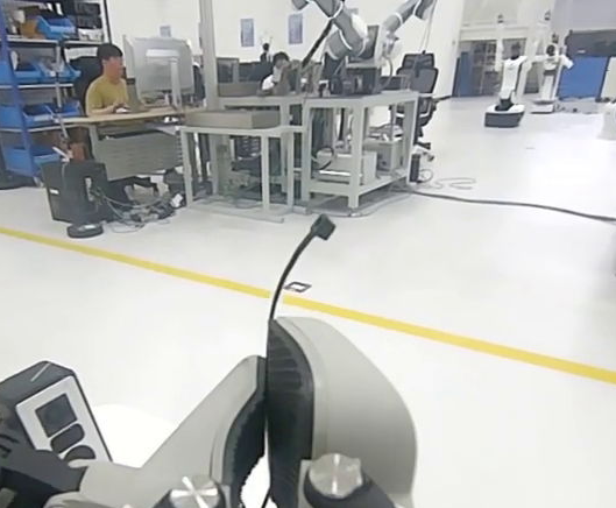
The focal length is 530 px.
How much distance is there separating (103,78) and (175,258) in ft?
6.756

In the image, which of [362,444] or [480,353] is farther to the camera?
[480,353]

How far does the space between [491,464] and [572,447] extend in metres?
0.277

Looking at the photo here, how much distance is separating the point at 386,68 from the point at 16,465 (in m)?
4.621

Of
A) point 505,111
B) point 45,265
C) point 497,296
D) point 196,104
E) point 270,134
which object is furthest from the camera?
point 505,111

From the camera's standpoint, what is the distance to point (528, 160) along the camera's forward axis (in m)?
5.500

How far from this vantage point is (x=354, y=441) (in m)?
0.094

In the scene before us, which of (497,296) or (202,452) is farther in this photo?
(497,296)

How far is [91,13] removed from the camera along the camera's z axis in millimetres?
5074

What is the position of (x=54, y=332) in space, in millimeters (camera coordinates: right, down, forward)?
(-1142, 362, 2203)

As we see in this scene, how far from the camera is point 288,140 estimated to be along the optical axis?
408.7 centimetres

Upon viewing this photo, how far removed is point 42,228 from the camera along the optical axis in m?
3.645

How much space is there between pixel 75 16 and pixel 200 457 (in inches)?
228.08

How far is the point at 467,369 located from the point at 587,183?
3.304 m

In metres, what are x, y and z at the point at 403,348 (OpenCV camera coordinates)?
(0.385, 0.413, 2.149)

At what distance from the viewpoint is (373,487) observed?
81mm

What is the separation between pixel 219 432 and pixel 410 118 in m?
4.689

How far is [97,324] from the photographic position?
229.8cm

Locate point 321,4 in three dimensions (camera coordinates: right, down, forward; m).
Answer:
(0.060, -1.512, 3.651)

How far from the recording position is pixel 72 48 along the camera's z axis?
489.8 centimetres

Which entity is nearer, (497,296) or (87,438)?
(87,438)

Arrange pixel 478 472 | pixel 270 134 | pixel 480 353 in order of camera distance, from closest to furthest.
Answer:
pixel 478 472 < pixel 480 353 < pixel 270 134

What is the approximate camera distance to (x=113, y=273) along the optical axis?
2.894 m
